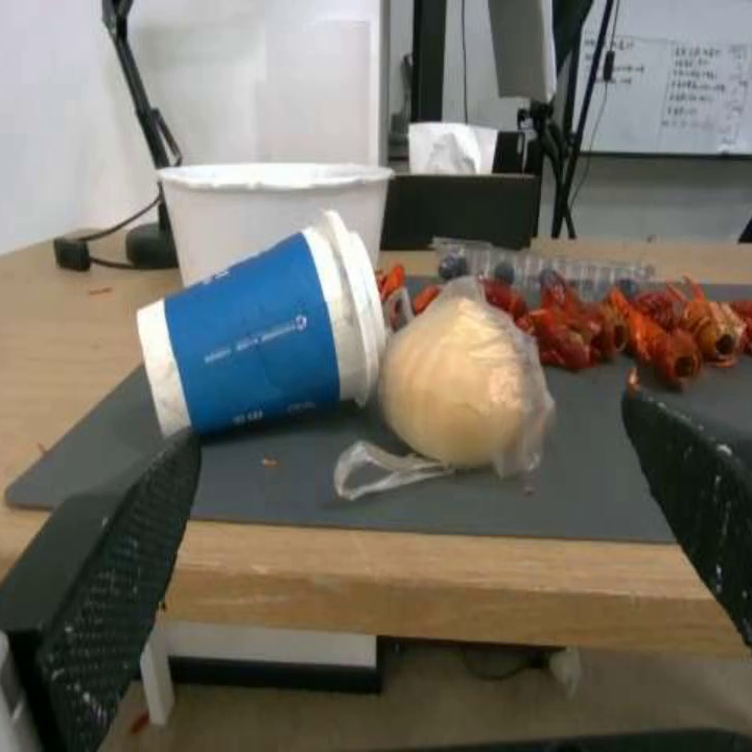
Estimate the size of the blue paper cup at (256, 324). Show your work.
True size ≈ 12.5 cm
Edge pixels: (142, 347), (378, 300)
Size in the image = √((378 - 142)² + (347 - 300)²) = 241 px
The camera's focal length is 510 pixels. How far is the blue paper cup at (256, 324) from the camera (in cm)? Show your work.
Distance from the camera = focal length · true size / size in the image = 510 · 12.5 / 241 = 26.5 cm
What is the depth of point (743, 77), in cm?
227.7
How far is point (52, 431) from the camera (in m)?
0.30
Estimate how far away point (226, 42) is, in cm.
75.6
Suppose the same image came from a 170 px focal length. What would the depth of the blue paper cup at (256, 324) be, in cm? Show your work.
Distance from the camera = focal length · true size / size in the image = 170 · 12.5 / 241 = 8.8 cm
